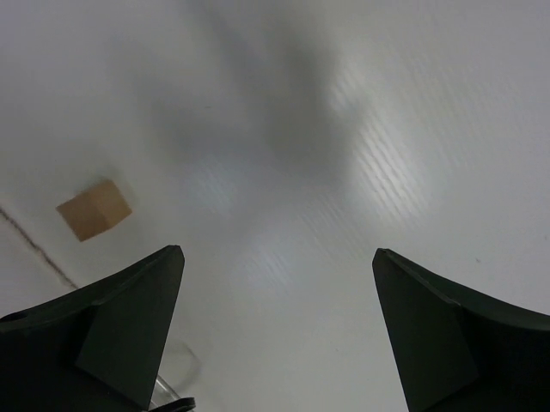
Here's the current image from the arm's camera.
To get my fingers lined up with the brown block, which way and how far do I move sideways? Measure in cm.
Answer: Left by 12.2 cm
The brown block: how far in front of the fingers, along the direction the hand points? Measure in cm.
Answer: 7.1 cm
